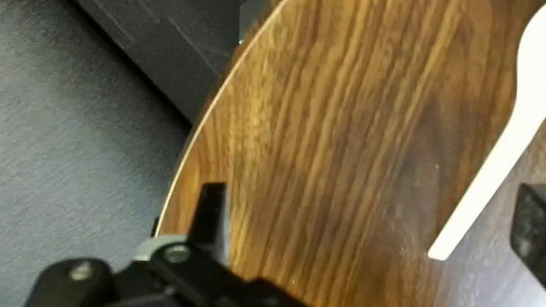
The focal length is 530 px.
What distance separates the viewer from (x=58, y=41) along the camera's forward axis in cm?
100.2

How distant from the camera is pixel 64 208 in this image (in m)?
1.044

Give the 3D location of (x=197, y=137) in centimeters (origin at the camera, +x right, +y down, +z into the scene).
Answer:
(-3.4, -0.7, 24.1)

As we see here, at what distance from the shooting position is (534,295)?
30.2 centimetres

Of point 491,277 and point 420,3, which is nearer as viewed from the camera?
point 420,3

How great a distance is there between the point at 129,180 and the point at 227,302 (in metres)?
0.994

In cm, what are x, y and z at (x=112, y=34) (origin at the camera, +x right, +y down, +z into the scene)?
(-39.0, -29.0, 128.7)

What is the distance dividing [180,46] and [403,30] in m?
1.142

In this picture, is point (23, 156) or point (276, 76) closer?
point (276, 76)

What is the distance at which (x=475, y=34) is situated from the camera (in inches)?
8.81

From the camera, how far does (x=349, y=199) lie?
0.861ft

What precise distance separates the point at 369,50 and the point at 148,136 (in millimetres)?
915

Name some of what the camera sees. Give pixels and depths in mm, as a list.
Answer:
- white spoon [528,113]: 239 mm

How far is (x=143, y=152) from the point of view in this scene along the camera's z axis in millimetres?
1069

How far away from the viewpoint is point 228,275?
10.6 cm

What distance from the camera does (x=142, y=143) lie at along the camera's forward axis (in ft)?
3.529

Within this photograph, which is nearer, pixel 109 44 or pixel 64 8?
pixel 64 8

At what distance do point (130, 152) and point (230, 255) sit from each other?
81.8 cm
